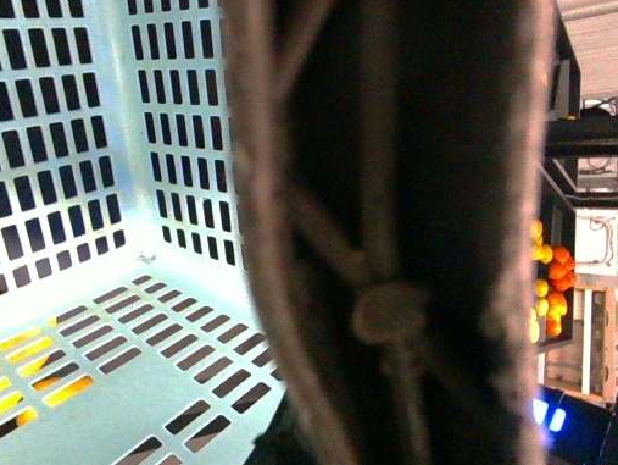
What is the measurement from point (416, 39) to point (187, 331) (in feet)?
0.846

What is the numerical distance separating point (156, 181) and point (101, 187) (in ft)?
0.115

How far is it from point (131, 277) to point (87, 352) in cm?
7.8

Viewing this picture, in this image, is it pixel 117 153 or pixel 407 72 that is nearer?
pixel 407 72

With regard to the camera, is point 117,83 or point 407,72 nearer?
point 407,72

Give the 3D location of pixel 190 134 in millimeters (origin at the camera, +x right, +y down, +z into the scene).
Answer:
(-71, -59, 291)

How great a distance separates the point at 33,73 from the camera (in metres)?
0.269

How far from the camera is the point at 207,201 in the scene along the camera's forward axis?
30.6 cm

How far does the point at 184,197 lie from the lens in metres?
0.314

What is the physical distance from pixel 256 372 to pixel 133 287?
0.122 metres

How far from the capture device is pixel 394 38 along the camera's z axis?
6.1cm

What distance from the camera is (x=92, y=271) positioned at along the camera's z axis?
327mm

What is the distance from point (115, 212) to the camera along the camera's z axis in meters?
0.331

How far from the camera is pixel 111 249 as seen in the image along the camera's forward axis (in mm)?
335

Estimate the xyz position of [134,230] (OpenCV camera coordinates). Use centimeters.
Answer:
(-12.3, -0.2, 34.3)

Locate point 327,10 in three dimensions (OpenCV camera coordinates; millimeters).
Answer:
(2, -29, 62)

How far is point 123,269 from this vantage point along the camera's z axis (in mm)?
345

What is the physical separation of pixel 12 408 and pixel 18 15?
0.204 metres

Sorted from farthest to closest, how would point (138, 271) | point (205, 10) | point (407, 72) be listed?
point (138, 271) → point (205, 10) → point (407, 72)

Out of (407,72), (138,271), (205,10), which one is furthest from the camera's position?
(138,271)

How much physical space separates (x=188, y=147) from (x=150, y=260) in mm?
96

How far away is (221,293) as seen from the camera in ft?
1.033
